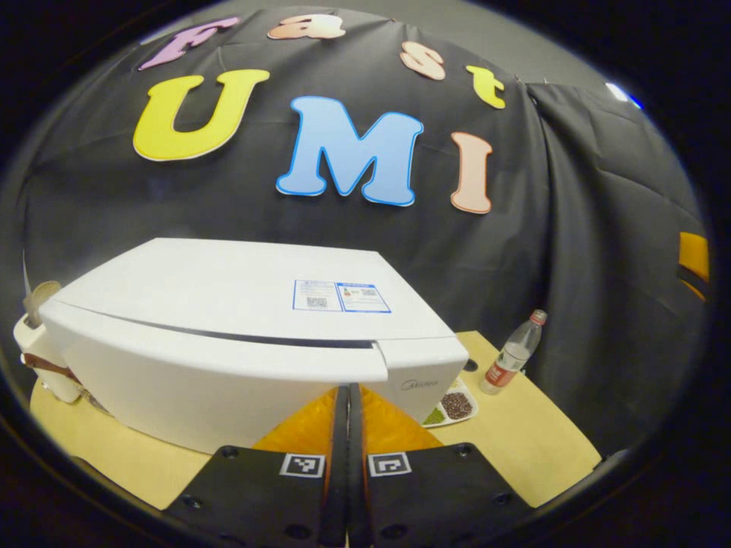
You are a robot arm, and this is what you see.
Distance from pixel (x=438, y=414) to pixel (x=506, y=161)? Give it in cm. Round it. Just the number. 88
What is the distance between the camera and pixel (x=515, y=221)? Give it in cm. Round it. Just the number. 73
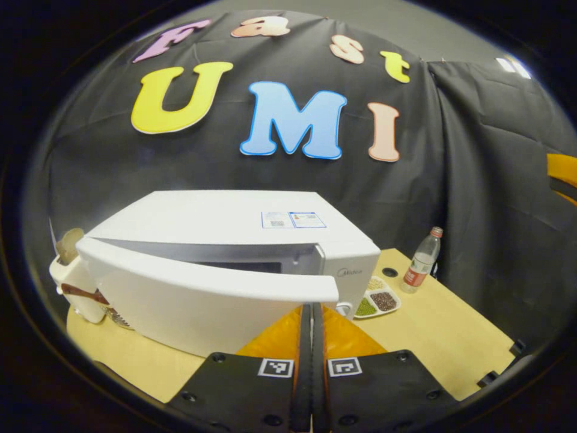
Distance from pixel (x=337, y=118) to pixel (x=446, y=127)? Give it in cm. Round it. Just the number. 59
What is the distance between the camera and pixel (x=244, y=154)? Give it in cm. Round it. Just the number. 59
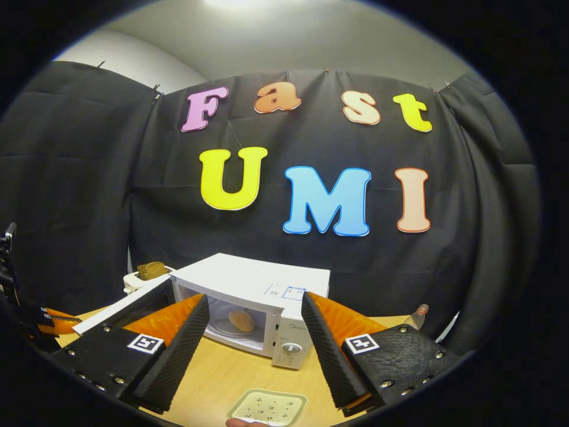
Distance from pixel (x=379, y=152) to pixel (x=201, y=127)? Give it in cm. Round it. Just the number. 82
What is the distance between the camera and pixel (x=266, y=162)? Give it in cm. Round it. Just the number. 75
